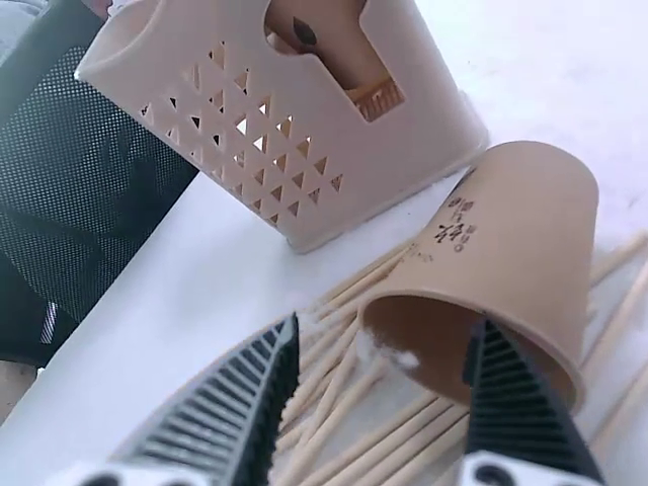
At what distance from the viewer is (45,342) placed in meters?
0.741

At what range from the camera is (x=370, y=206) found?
28.9 cm

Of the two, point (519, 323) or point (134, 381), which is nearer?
point (519, 323)

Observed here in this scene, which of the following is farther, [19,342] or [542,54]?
[19,342]

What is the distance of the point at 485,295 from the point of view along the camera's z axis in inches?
5.20

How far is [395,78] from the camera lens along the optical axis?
0.225 metres

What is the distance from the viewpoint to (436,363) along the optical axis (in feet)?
0.634

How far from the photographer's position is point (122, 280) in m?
0.464

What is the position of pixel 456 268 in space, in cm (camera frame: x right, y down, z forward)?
(4.1, 0.8, 14.2)

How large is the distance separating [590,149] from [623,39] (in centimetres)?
7.7

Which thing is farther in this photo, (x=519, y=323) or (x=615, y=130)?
(x=615, y=130)

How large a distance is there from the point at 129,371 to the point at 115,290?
126mm

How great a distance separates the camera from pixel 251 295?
0.320 m

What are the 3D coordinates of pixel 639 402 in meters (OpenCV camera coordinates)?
(0.107, 0.054, 0.154)

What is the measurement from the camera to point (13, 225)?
0.630 m

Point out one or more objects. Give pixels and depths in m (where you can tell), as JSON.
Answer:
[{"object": "chopsticks", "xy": [334, 395], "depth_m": 0.228}, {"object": "black mesh chair", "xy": [71, 201]}]

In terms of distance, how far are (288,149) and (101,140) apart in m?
0.459

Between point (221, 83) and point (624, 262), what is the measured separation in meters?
0.192
